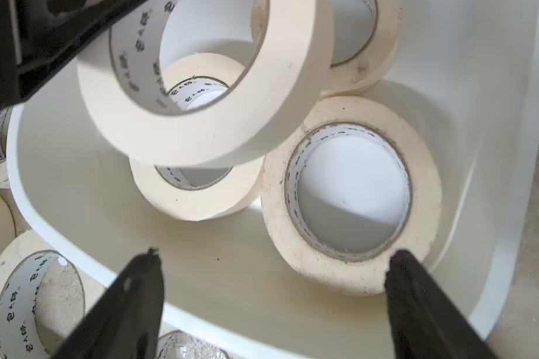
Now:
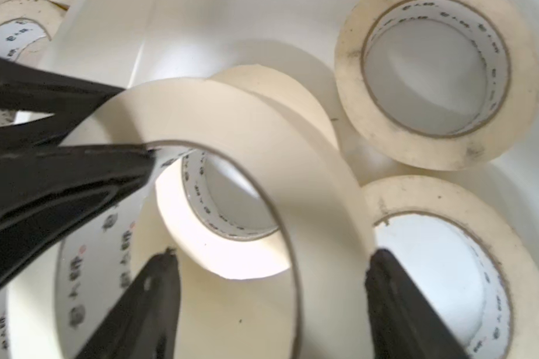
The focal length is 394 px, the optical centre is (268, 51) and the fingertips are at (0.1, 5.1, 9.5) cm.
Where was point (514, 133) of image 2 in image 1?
[388, 46]
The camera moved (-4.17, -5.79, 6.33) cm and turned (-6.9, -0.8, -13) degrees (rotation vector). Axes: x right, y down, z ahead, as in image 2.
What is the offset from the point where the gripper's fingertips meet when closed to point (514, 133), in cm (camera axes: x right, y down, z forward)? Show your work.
Same point in image 1: (388, 46)
Lens distortion: small
Corrected for the turn = (388, 46) rotated by (6.9, 0.8, 13) degrees = (398, 27)
Parallax in x = 398 - 514 = -116 px
Pixels from centre = 398 - 268 = 130 px
Depth = (focal length * move right - pixels from centre * move ahead) / parallax = (394 * (-4.17) - 130 * 6.33) / (-116) = (-1642.98 - 822.9) / (-116) = -2465.88 / (-116) = 21.3 cm
Right of the camera ≈ 13.4 cm
Down from the camera ≈ 4.1 cm
Offset = (right, down, depth) - fingertips = (13.4, 4.1, 21.3) - (0.1, 5.1, 9.5) = (13.3, -1.0, 11.8) cm
Between the fingers? no
